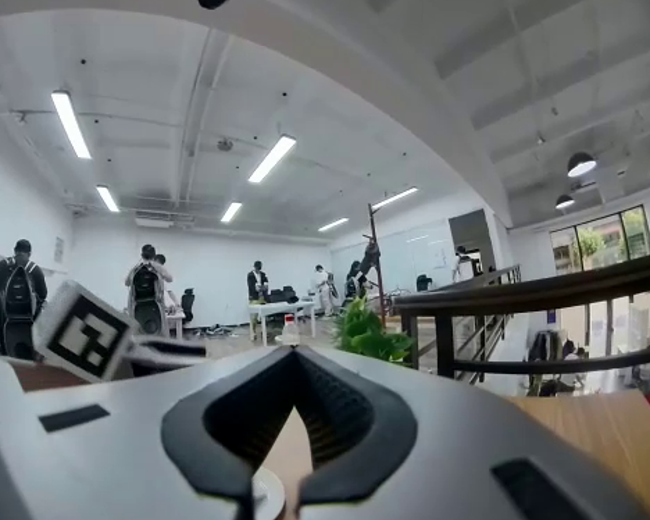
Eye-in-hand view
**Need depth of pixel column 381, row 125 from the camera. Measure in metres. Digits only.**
3.26

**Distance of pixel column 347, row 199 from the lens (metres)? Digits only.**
6.16

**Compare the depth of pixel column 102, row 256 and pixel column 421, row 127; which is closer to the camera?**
pixel column 421, row 127

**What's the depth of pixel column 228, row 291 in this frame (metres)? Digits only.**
5.56

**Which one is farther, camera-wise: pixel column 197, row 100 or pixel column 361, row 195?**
pixel column 361, row 195

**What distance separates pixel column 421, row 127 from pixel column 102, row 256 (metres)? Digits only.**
6.67

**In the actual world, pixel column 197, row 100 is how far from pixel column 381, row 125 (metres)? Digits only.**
2.94

